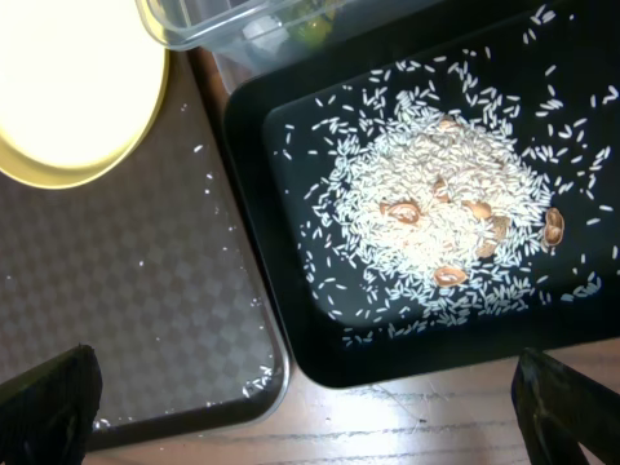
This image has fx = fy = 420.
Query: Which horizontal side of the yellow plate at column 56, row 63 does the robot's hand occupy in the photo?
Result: right
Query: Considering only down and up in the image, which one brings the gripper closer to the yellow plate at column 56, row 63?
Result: up
